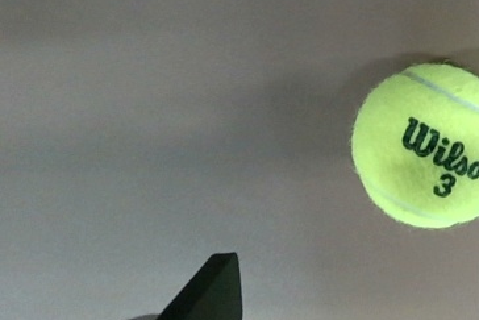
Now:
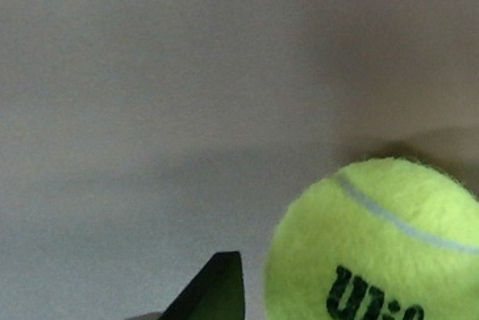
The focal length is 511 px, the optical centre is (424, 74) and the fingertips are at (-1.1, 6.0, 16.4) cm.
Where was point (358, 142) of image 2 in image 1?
[414, 58]
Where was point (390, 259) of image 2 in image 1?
[443, 114]
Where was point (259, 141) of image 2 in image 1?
[342, 58]
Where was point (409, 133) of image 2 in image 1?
[452, 51]
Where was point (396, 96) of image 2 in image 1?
[443, 24]
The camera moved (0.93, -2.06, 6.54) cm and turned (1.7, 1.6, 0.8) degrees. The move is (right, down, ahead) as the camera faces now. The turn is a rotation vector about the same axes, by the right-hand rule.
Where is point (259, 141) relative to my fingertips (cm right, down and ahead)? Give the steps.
Same point in image 1: (342, 58)
Lens distortion: small
With the camera's turn undone = (342, 58) rotated by (-1.7, -1.6, -0.8) degrees = (327, 74)
Parallax in x = 327 - 259 = 68 px
Pixels from centre = 327 - 424 = -97 px
Depth = (focal length × move right - pixels from centre × move ahead) / parallax = (511 × 0.93 - (-97) × 6.54) / 68 = (475.23 - (-634.38)) / 68 = 1109.61 / 68 = 16.3 cm
Right of the camera = (x - centre x) × depth / focal length = (259 - 424) × 16.3 / 511 = -5.3 cm
Down from the camera = (y - centre y) × depth / focal length = (141 - 74) × 16.3 / 511 = 2.1 cm
From the fingertips = (right, down, depth) - fingertips = (-5.3, 2.1, 16.3) - (-1.1, 6.0, 16.4) = (-4.2, -3.9, -0.1) cm
Between the fingers? no
